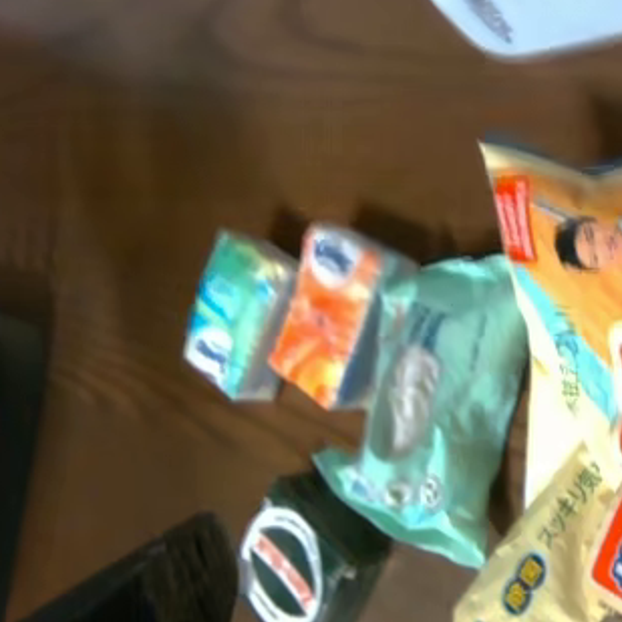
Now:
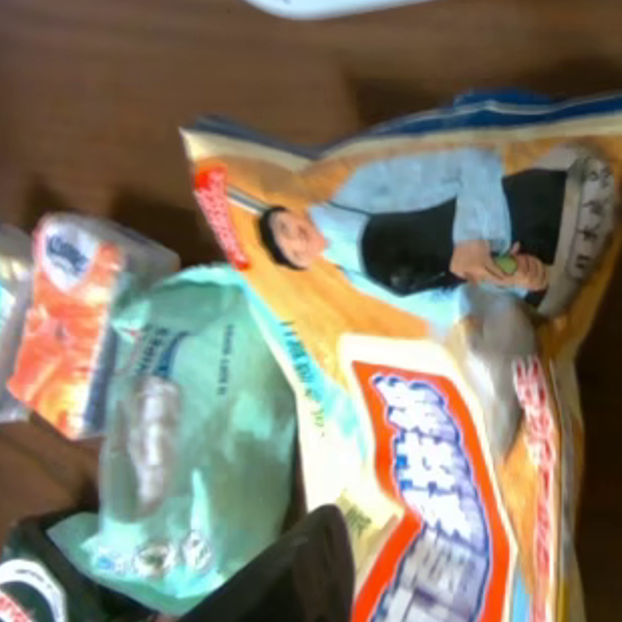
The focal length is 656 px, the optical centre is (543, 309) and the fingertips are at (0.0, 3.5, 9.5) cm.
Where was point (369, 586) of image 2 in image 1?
[610, 535]
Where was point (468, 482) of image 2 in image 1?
out of view
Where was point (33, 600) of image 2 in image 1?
[288, 543]
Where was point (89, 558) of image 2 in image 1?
[347, 485]
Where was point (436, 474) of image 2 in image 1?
out of view
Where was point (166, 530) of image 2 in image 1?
[409, 472]
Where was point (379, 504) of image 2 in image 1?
[616, 463]
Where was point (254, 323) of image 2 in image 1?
[512, 311]
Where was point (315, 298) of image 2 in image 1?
[597, 293]
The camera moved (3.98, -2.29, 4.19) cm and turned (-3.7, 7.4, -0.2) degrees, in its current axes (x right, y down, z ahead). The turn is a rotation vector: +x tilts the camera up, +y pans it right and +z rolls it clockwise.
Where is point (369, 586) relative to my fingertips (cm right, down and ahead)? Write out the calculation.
Same point in image 1: (610, 535)
Lens distortion: small
Corrected for the turn = (610, 535) rotated by (3.7, -7.4, 0.2) degrees = (524, 488)
Shift in x = 524 - 369 = 155 px
Pixels from centre = 524 - 543 = -19 px
Depth = (focal length * move right - pixels from centre * move ahead) / shift = (656 * 3.98 - (-19) * 4.19) / 155 = (2610.88 - (-79.61)) / 155 = 2690.49 / 155 = 17.4 cm
Right of the camera = (x - centre x) * depth / focal length = (369 - 543) * 17.4 / 656 = -4.6 cm
Down from the camera = (y - centre y) * depth / focal length = (586 - 309) * 17.4 / 656 = 7.3 cm
Offset = (right, down, depth) - fingertips = (-4.6, 7.3, 17.4) - (0.0, 3.5, 9.5) = (-4.6, 3.8, 7.9) cm
Between the fingers? no
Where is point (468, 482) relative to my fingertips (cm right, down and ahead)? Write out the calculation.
Same point in image 1: out of view, so can't triangulate
Depth: about 15.0 cm
Right of the camera = (x - centre x) * depth / focal length = (468 - 543) * 15.0 / 656 = -1.7 cm
Down from the camera = (y - centre y) * depth / focal length = (482 - 309) * 15.0 / 656 = 4.0 cm
Offset = (right, down, depth) - fingertips = (-1.7, 4.0, 15.0) - (0.0, 3.5, 9.5) = (-1.7, 0.5, 5.5) cm
Between the fingers? no
